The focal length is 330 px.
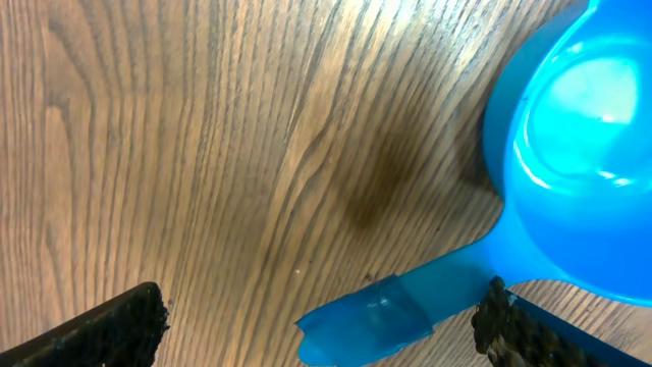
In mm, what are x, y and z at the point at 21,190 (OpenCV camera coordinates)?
(-170, 3, 182)

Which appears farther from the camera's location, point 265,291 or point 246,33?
point 265,291

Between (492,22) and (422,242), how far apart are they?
89 mm

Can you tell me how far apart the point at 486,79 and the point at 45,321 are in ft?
0.961

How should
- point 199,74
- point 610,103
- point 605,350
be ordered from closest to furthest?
point 605,350 → point 610,103 → point 199,74

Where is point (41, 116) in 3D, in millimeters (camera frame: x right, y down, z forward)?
(-143, -34, 163)

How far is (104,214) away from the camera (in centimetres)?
17.6

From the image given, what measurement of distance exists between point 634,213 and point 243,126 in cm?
15.5

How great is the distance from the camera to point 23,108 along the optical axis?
16.3cm

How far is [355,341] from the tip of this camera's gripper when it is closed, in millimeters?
25

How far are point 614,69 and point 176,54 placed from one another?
164 mm

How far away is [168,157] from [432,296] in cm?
13.0

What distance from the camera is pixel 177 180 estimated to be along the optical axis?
16.0cm

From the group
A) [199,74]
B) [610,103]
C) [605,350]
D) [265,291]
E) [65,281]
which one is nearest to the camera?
[605,350]

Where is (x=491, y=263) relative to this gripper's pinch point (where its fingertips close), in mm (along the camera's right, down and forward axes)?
(50, -10, 4)

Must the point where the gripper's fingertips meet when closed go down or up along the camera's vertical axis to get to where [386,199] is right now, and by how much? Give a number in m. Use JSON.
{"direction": "up", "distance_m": 0.027}

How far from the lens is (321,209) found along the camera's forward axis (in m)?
0.150

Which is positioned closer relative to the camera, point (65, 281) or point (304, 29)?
point (304, 29)

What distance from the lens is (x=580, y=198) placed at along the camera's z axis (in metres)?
0.125

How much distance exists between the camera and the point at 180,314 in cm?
18.9

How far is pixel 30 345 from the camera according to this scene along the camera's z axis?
0.060m

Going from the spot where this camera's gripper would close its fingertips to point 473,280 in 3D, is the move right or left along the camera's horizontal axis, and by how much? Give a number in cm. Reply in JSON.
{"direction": "right", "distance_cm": 4.5}

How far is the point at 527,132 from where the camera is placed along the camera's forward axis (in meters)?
0.122

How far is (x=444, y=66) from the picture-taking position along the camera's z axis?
0.121 metres

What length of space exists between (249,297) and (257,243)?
0.112ft

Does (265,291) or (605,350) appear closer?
(605,350)

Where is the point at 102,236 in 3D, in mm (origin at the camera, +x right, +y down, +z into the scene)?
(-125, 29, 182)
